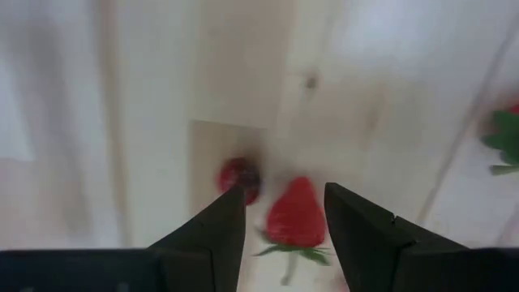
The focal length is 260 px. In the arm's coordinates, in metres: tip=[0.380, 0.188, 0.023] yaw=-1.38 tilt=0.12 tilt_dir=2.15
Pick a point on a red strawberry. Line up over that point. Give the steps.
Red strawberry: pixel (295, 212)
Going straight down, the gripper lands at: (287, 161)
Error right in the image ≈ 0.005 m
Error up in the image ≈ -0.024 m
Image right, in the arm's axes = (cos(yaw), sin(yaw)) = (cos(-1.38), sin(-1.38)) = (0.190, -0.982)
Image up, in the arm's axes = (-sin(yaw), cos(yaw)) = (0.982, 0.190)
Move = error right * image right + error up * image up = 0.005 * (0.190, -0.982) + (-0.024) * (0.982, 0.190) = (-0.023, -0.009) m
Target = tip + move = (0.380, 0.188) + (-0.023, -0.009) = (0.357, 0.179) m
Length of the move = sqrt((-0.023)^2 + (-0.009)^2) = 0.025 m
Lined up to begin with (within 0.02 m)? 0.025 >= 0.02, so no
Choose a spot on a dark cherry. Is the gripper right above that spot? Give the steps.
Dark cherry: pixel (239, 178)
Going straight down, the gripper lands at: (287, 161)
Error right in the image ≈ -0.023 m
Error up in the image ≈ -0.005 m
Image right, in the arm's axes = (cos(yaw), sin(yaw)) = (cos(-1.38), sin(-1.38)) = (0.190, -0.982)
Image up, in the arm's axes = (-sin(yaw), cos(yaw)) = (0.982, 0.190)
Move = error right * image right + error up * image up = -0.023 * (0.190, -0.982) + (-0.005) * (0.982, 0.190) = (-0.009, 0.022) m
Target = tip + move = (0.380, 0.188) + (-0.009, 0.022) = (0.371, 0.210) m
Length of the move = sqrt((-0.009)^2 + 0.022^2) = 0.024 m
Lined up (within 0.02 m)? 0.024 >= 0.02, so no
